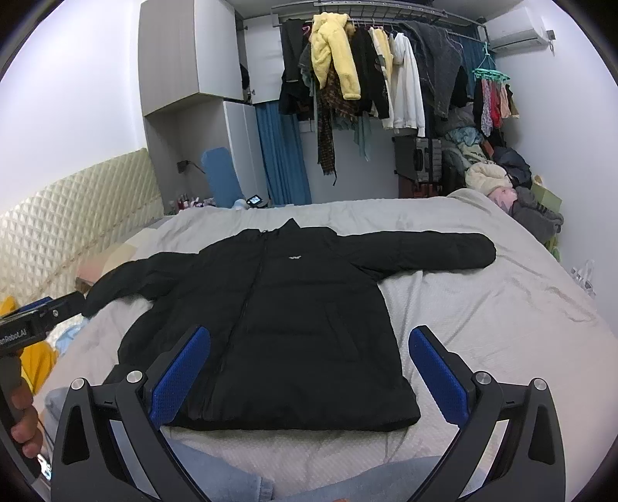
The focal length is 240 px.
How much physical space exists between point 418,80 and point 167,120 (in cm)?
174.8

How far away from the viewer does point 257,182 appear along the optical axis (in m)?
2.09

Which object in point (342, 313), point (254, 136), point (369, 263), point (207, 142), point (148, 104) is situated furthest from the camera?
point (254, 136)

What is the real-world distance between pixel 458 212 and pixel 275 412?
982 mm

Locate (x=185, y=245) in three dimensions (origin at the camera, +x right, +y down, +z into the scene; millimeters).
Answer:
(-507, -52, 905)

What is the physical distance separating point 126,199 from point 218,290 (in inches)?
39.52

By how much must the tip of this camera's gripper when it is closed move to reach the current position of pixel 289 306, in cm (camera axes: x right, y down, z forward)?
(-3.6, 6.0, 33.7)

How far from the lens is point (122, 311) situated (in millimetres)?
536

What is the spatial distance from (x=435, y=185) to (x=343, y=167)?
0.98 m

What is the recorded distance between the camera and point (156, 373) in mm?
68

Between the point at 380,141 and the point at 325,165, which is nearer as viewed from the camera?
the point at 325,165

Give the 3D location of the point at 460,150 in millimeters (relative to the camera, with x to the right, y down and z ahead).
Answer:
(1337, -937, 1578)

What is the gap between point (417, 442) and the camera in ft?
0.73

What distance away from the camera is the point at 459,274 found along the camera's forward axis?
523 mm

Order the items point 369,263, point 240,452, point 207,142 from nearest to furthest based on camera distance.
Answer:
point 240,452, point 369,263, point 207,142

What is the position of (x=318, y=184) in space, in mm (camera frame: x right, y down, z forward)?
(133, -798, 2467)

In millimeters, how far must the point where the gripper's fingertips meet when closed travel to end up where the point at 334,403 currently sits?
198

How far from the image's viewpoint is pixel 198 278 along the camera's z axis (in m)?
0.62

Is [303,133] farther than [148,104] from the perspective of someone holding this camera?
Yes

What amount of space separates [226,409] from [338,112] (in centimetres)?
152.5

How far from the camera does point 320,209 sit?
3.441ft

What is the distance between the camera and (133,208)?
1082mm

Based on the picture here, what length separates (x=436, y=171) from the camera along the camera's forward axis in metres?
1.70

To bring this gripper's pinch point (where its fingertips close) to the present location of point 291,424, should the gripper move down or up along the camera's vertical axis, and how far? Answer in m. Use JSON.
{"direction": "down", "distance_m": 0.172}

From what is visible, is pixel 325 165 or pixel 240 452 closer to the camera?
pixel 240 452

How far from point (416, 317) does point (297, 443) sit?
0.33 m

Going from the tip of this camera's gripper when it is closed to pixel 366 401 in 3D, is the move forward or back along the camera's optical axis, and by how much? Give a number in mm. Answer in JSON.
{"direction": "forward", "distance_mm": 129}
